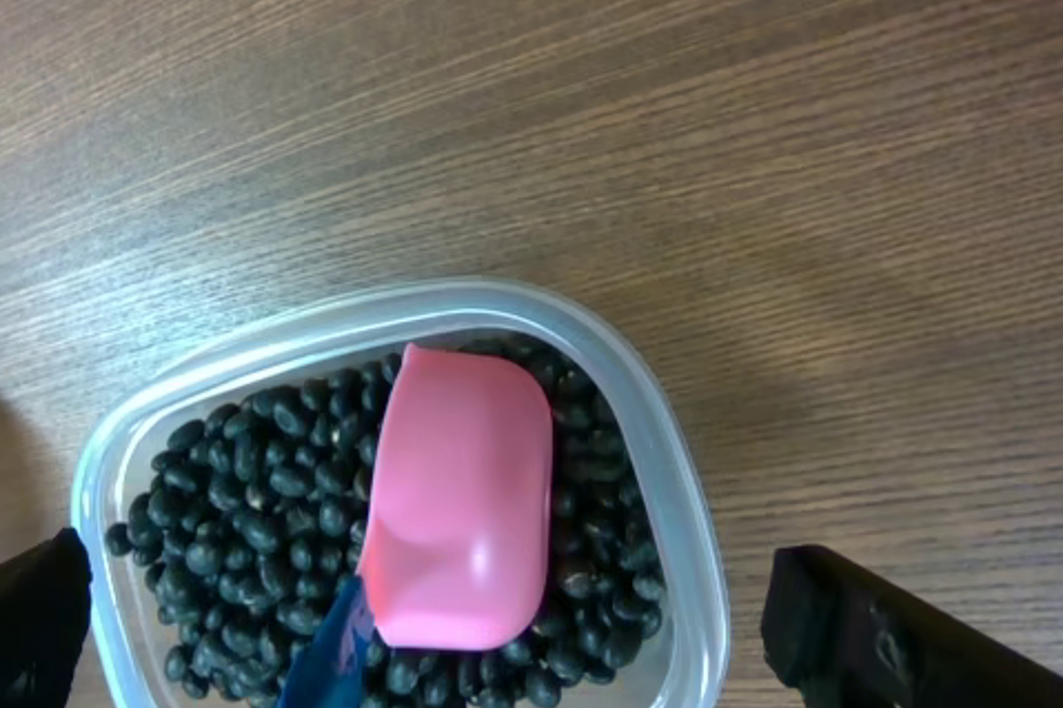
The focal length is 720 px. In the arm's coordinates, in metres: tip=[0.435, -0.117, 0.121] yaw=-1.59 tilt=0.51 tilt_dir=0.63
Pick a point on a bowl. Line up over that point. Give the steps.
Bowl: at (438, 314)
Where the gripper would land: (546, 452)
Gap right in the image: about -0.022 m
Gap up in the image: about 0.033 m
Image right, in the arm's axes = (cos(yaw), sin(yaw)) = (cos(-1.59), sin(-1.59)) = (-0.019, -1.000)
Image up, in the arm's axes = (-sin(yaw), cos(yaw)) = (1.000, -0.019)
Move = gap right * image right + gap up * image up = -0.022 * (-0.019, -1.000) + 0.033 * (1.000, -0.019) = (0.033, 0.021) m
Target = tip + move = (0.435, -0.117) + (0.033, 0.021) = (0.468, -0.096) m
Length of the move = sqrt(0.033^2 + 0.021^2) = 0.039 m
Already lined up (within 0.02 m)? 0.039 >= 0.02, so no
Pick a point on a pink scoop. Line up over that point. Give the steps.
Pink scoop: at (458, 518)
Where the gripper would land: (546, 452)
Gap right in the image: about -0.016 m
Gap up in the image: about -0.011 m
Image right, in the arm's axes = (cos(yaw), sin(yaw)) = (cos(-1.59), sin(-1.59)) = (-0.019, -1.000)
Image up, in the arm's axes = (-sin(yaw), cos(yaw)) = (1.000, -0.019)
Move = gap right * image right + gap up * image up = -0.016 * (-0.019, -1.000) + (-0.011) * (1.000, -0.019) = (-0.011, 0.016) m
Target = tip + move = (0.435, -0.117) + (-0.011, 0.016) = (0.424, -0.101) m
Length of the move = sqrt((-0.011)^2 + 0.016^2) = 0.019 m
Already lined up (within 0.02 m)? 0.019 < 0.02, so yes
